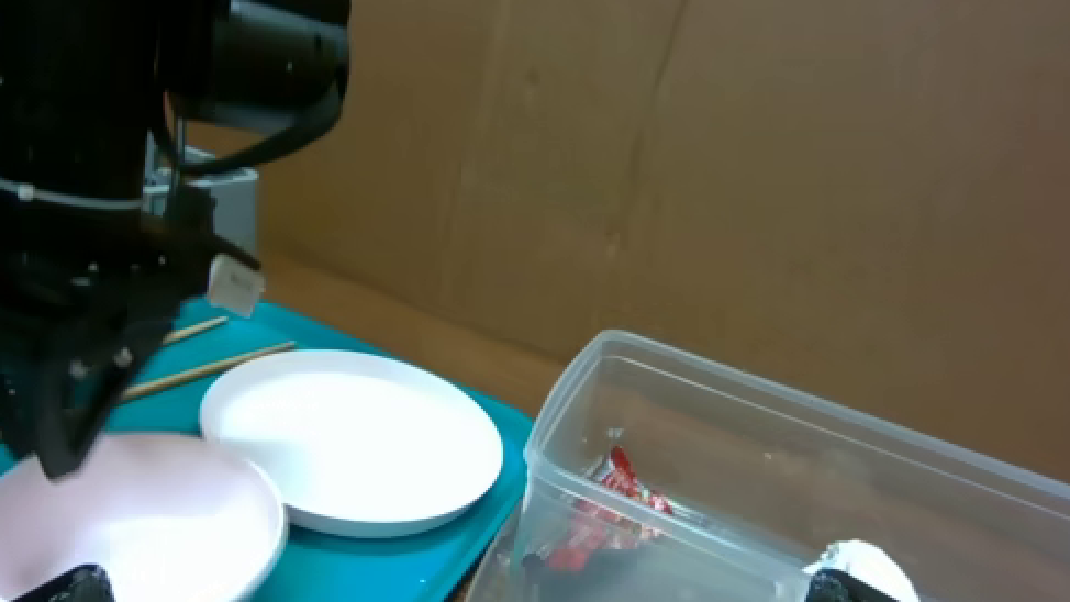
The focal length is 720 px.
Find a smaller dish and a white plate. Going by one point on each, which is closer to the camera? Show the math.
Smaller dish: at (165, 513), depth ≈ 32.2 cm
White plate: at (370, 442), depth ≈ 45.3 cm
Depths: 32.2 < 45.3
Closer to the camera: smaller dish
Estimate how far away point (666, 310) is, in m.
0.60
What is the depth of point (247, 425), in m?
0.44
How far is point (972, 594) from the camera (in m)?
0.41
